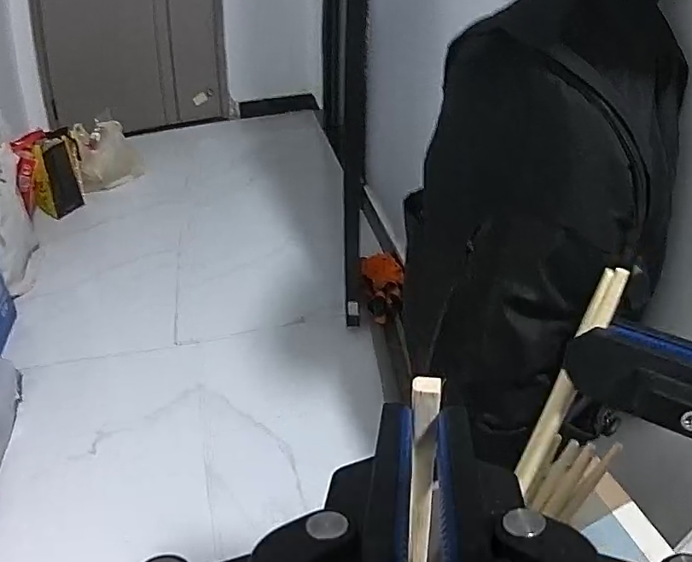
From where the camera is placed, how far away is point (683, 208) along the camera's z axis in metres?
0.359

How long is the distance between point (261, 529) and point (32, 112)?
82.16 inches

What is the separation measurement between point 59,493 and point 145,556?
0.731ft

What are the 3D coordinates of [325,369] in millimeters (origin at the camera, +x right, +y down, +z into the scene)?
(-42, 176, 1040)

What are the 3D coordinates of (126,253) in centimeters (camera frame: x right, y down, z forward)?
(-62.7, -7.9, 140.6)

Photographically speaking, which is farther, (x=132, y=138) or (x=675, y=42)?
(x=132, y=138)

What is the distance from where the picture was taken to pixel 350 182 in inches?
37.10

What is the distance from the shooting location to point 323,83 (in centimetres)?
207.3

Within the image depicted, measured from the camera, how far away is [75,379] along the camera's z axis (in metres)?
1.023

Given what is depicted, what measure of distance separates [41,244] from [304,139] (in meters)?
1.075

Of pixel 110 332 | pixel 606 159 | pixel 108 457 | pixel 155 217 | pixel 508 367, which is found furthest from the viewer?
pixel 155 217

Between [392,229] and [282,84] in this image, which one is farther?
[282,84]

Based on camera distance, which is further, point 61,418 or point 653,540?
point 61,418

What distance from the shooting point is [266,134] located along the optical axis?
2089mm

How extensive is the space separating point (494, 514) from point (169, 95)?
240.9 cm

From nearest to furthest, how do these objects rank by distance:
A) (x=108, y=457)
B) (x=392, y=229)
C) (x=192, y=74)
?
(x=108, y=457) → (x=392, y=229) → (x=192, y=74)

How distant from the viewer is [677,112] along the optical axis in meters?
0.309

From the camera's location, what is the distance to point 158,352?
1.091 meters

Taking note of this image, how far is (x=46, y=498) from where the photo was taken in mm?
784

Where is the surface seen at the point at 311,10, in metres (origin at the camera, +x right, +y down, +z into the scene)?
(-0.177, -1.156, 2.049)

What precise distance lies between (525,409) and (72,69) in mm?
2321

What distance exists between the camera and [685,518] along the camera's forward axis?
1.260 ft

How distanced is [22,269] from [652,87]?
1.497m
